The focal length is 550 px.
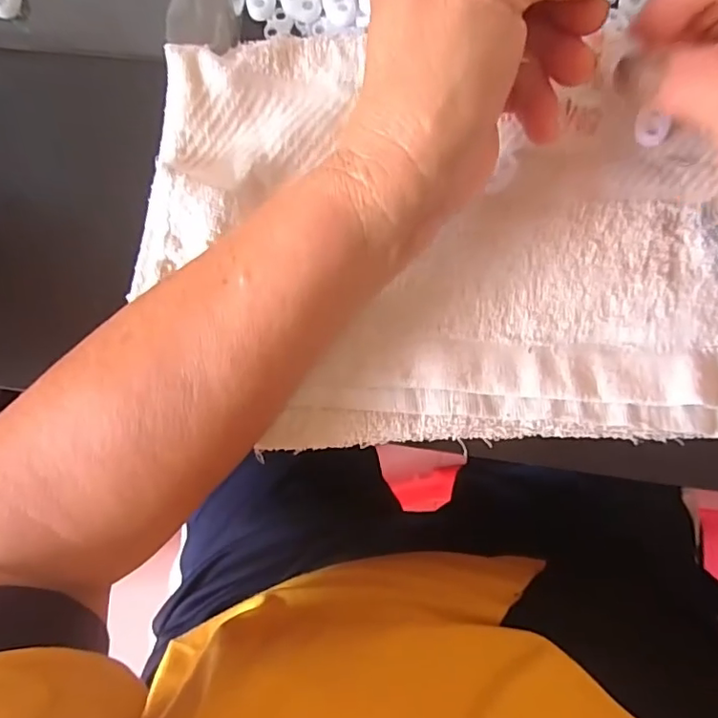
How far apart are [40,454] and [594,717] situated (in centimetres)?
22.4

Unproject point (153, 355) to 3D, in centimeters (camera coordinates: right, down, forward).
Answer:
(-7.4, -0.1, 19.4)

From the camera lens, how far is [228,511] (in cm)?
42.9

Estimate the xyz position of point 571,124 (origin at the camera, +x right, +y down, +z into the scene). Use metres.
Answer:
(0.102, -0.113, 0.277)

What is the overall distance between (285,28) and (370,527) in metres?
0.342

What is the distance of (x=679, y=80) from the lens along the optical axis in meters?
0.220

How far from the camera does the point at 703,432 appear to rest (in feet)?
0.833

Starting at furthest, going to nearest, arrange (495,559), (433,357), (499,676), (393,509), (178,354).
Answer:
(393,509)
(495,559)
(433,357)
(499,676)
(178,354)

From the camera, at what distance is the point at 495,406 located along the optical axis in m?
0.253

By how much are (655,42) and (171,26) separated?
0.212 m

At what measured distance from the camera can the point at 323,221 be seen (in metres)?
0.189

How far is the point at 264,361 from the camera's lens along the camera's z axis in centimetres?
20.2

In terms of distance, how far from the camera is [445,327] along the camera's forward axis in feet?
0.847

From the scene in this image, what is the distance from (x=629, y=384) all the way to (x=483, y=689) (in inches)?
5.67

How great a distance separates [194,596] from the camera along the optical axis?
1.330 ft

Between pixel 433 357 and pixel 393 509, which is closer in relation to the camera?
pixel 433 357

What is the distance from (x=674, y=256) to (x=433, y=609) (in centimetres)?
20.3

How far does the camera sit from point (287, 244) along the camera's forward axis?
19.1 cm

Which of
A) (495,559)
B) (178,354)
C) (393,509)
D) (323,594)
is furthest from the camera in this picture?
(393,509)

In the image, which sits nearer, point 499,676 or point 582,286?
point 499,676

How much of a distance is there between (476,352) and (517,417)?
0.113 ft

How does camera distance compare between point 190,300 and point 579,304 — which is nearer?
point 190,300

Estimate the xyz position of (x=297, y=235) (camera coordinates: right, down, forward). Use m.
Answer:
(-0.022, -0.042, 0.190)
